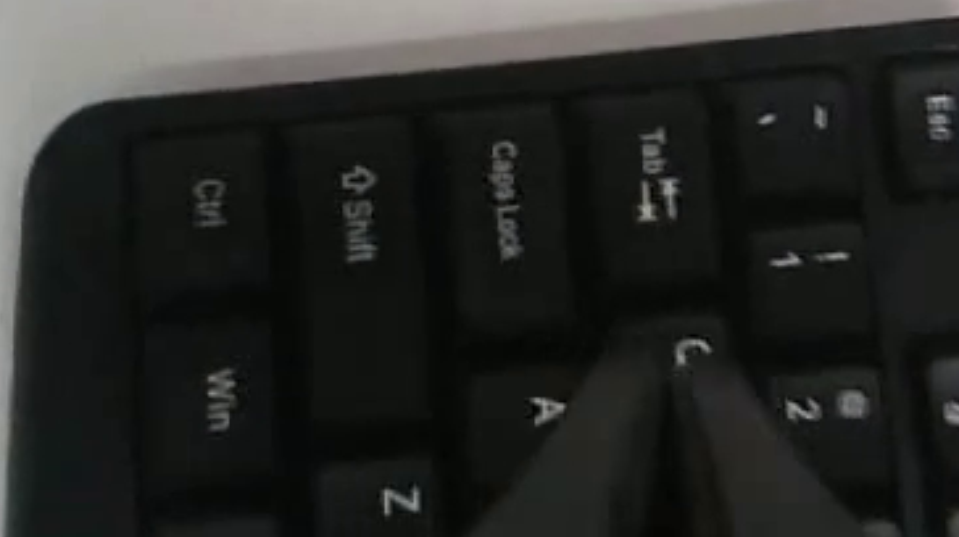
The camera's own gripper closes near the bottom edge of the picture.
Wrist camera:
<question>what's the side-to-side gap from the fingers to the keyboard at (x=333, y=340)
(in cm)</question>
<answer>4.1 cm left.</answer>
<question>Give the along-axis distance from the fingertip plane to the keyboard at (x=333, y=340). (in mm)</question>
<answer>It's 45 mm.</answer>
